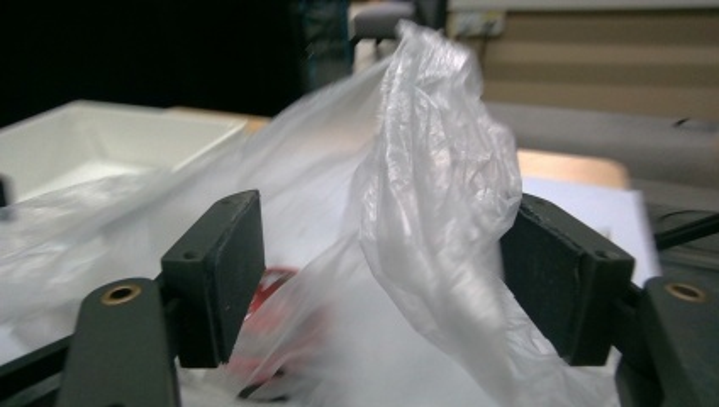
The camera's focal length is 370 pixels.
**Question:** 200 mm — is the point at (451, 214) closer than that to the camera? Return a boolean.
**Answer:** True

**Question:** Which is the more faraway one, the bag near (433, 204) or the point at (706, 241)?
**Answer:** The point at (706, 241) is the more distant one.

**Question:** Report the point-to-point distance between the point at (167, 307) and the bag near (433, 204). (Unit: mm) A rough figure will do.
**Answer:** They're about 60 mm apart.

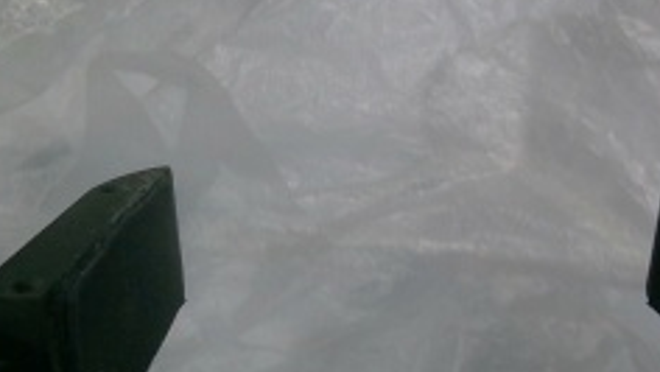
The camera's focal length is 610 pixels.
**Question:** 40 mm — is the point at (57, 334) closer than that to the camera? Return a boolean.
**Answer:** False

**Question:** Which is the more faraway one, the point at (54, 325) or the point at (555, 261)?
**Answer:** The point at (555, 261) is the more distant one.

**Question:** Report the point-to-point distance between the point at (62, 295) and the point at (54, 325). (Unit: mm) A rough figure will do.
**Answer:** They're about 3 mm apart.

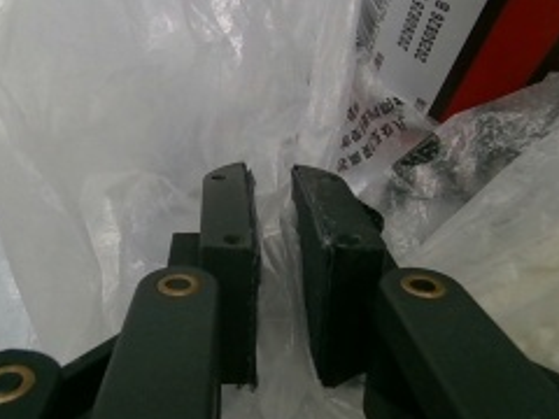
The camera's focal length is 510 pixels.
**Question:** 300 mm — is the bag near (110, 70) closer than that to the camera? Return a boolean.
**Answer:** True

**Question:** Which is the more faraway one, the point at (508, 26) or the point at (131, 110)?
**Answer:** The point at (131, 110) is the more distant one.

**Question:** Report the point-to-point distance between the point at (50, 154) and the bag near (110, 70). (Unit: mm) A rough figure will do.
**Answer:** They're about 33 mm apart.

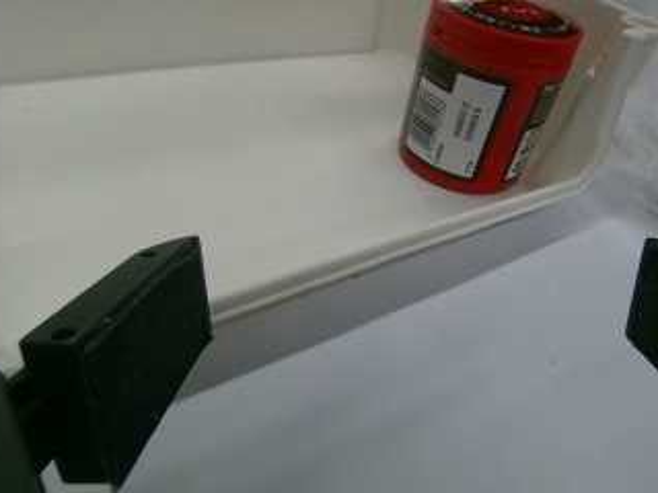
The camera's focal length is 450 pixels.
**Question:** 400 mm — is the can near (486, 93) closer than that to the camera? Return a boolean.
**Answer:** True

**Question:** Which is the more faraway one, the point at (173, 124) or the point at (564, 247)?
**Answer:** The point at (173, 124) is the more distant one.

**Question:** Report the point-to-point distance between the point at (566, 237) and the can near (486, 93). (Unit: mm) A rough figure will do.
**Answer:** They're about 75 mm apart.

